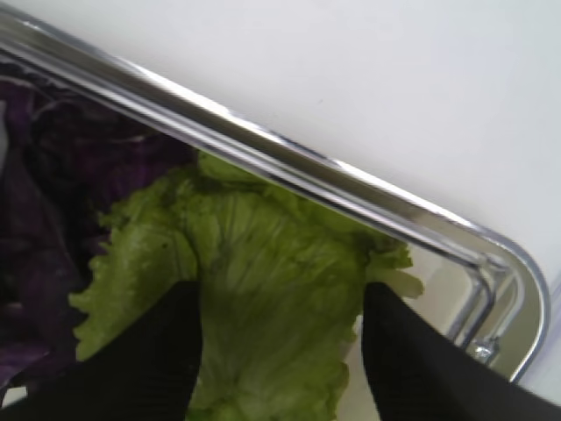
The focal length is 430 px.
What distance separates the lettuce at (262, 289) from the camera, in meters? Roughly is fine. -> 0.13 meters
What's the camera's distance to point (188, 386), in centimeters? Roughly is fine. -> 11 centimeters
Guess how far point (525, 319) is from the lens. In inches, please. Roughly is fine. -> 5 inches
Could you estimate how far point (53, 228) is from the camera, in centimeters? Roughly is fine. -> 13 centimeters
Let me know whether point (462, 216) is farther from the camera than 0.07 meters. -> Yep
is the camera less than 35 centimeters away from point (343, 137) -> Yep
